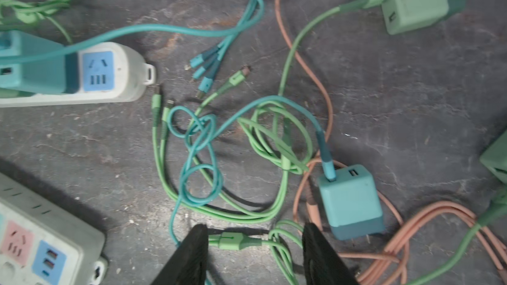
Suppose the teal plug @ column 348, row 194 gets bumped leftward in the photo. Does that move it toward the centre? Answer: Yes
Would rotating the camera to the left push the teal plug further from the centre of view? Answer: Yes
